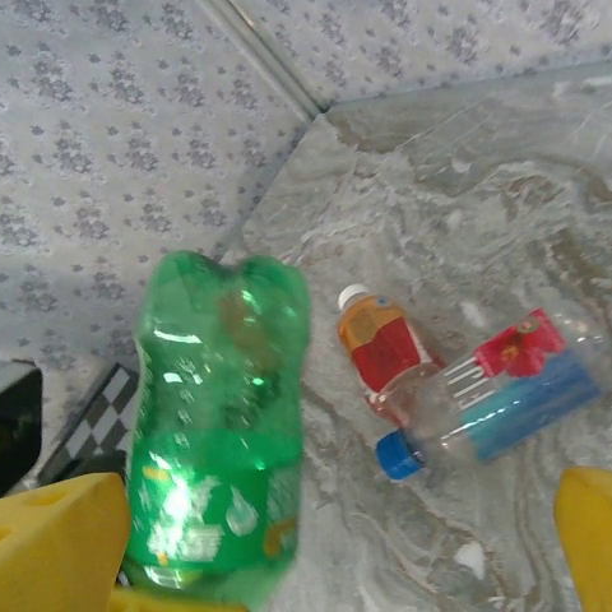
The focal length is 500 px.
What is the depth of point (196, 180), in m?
0.729
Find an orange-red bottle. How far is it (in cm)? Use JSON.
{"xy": [380, 346], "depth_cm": 36.3}
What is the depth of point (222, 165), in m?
0.750
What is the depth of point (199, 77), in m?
0.700
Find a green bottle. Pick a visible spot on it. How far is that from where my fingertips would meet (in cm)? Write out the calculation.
Where the fingertips would meet: at (342, 495), depth ≈ 9.3 cm
Green bottle: at (222, 435), depth ≈ 15.4 cm
Ahead = object depth - fingertip depth = 15.4 - 9.3 = 6.1 cm
Right of the fingertips ≈ -3.6 cm
Down from the fingertips ≈ 0.4 cm
Total distance = sqrt(ahead^2 + right^2 + down^2) = sqrt(6.1^2 + (-3.6)^2 + 0.4^2) = 7.1 cm
